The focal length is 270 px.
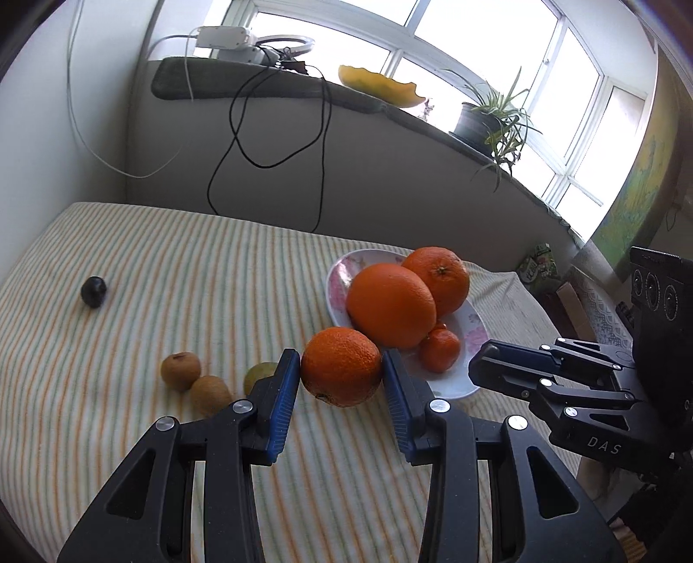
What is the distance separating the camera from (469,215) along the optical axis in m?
0.62

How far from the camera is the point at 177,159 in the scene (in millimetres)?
377

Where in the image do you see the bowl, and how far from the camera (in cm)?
[455,386], 19.4 cm

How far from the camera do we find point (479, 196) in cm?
58.3

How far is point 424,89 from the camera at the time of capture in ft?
3.26

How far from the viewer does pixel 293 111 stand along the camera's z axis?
0.38 m

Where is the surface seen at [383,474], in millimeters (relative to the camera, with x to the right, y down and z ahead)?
(28, 122, 141)

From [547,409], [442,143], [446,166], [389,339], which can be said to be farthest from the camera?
[446,166]

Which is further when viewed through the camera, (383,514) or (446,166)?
(446,166)

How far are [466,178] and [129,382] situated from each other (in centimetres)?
68.1

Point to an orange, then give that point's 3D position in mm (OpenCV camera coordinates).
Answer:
[341,371], at (0, 34, 104)

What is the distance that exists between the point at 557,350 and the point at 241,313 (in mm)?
241

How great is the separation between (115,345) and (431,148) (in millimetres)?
590

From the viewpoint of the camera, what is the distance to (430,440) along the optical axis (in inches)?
2.67

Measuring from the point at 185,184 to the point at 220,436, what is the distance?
0.50m

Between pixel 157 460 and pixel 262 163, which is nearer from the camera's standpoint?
pixel 157 460

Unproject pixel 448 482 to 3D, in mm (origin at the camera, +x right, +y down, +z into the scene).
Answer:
(25, 46, 46)

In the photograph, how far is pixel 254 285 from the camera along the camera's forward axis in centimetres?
22.8

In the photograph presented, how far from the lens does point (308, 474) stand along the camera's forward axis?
12.9cm
